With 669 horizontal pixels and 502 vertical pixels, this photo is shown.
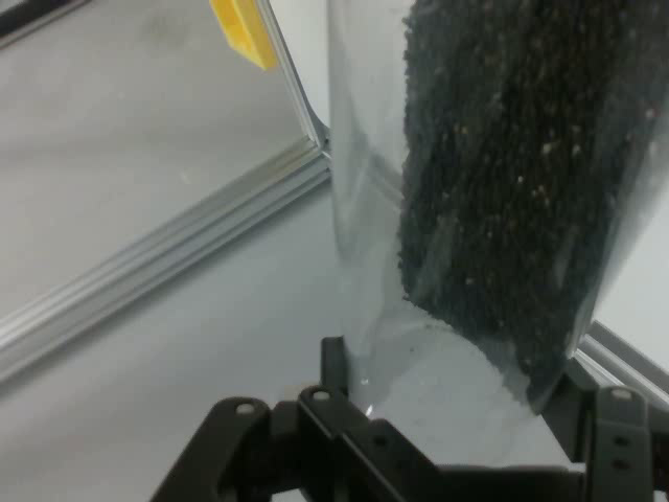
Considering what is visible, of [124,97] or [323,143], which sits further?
[124,97]

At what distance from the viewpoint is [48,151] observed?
3.930ft

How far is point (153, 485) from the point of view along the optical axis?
2.333ft

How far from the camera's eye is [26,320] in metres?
0.893

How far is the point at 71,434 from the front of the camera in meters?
0.794

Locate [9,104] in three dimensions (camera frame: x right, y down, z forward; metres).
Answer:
(-0.678, -0.306, 1.332)

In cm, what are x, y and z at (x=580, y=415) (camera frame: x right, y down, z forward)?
(5.7, 3.8, 14.8)

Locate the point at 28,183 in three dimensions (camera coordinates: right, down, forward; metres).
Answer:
(-0.548, -0.120, 1.141)

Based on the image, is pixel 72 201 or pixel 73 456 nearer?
pixel 73 456

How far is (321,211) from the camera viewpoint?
0.951 m

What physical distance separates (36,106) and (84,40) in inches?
9.47

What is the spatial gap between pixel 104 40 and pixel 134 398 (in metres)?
0.954

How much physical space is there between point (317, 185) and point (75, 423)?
1.572ft

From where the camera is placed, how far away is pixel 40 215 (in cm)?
108.0

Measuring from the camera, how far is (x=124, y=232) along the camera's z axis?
3.356 ft

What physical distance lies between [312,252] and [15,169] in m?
0.640

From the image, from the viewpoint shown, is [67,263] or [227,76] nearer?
[67,263]

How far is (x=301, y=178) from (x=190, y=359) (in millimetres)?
326

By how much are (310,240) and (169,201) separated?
0.938 feet

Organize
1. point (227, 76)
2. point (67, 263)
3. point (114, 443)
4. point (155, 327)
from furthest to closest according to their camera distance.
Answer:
point (227, 76) → point (67, 263) → point (155, 327) → point (114, 443)

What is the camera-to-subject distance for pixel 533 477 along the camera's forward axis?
4.11 inches

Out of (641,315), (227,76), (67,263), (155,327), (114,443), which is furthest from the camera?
(227,76)

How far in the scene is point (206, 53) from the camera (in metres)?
1.318
